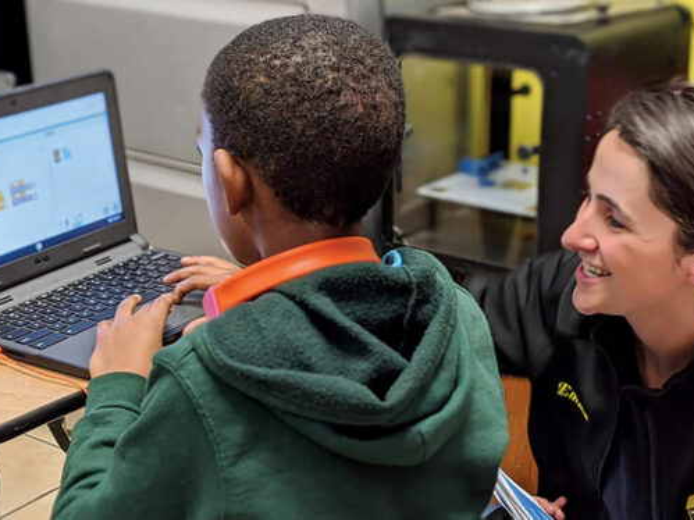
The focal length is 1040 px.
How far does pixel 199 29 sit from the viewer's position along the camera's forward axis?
5.85ft

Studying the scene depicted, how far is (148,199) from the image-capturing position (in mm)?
1945

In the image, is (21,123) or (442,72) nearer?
(21,123)

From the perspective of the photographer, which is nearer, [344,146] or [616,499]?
[344,146]

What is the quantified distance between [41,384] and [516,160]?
1.34 metres

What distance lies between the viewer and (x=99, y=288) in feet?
4.85

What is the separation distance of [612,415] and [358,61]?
66 cm

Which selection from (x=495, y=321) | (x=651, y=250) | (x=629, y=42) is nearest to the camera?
(x=651, y=250)

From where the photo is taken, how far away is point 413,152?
84.4 inches

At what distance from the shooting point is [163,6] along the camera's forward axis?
1846mm

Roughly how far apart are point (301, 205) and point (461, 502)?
1.01ft

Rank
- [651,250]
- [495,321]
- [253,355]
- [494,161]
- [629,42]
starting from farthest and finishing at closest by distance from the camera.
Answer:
[494,161]
[629,42]
[495,321]
[651,250]
[253,355]

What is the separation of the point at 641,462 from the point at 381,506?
537 mm

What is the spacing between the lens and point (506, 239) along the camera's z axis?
2158 millimetres

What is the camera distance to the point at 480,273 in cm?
181

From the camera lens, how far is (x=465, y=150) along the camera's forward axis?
2.26 meters

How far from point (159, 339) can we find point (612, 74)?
1001 mm

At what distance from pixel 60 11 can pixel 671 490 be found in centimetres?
143

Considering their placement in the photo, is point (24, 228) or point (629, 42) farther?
point (629, 42)

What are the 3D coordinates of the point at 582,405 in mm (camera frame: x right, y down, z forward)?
(312, 193, 1378)

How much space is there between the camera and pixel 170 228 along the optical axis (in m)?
1.92

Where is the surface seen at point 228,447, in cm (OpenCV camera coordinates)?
(-10, 15, 86)

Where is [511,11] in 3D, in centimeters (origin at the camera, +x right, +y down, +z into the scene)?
(30, -45, 190)
